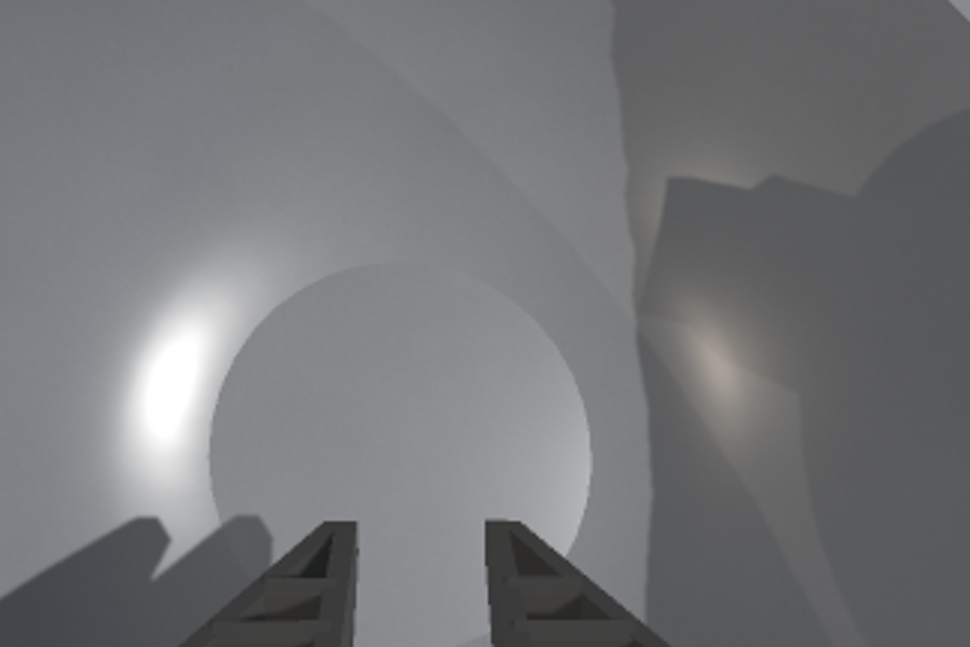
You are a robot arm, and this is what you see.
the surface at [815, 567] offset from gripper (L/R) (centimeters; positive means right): +6
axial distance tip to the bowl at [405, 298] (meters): 0.06
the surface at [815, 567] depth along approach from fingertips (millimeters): 22
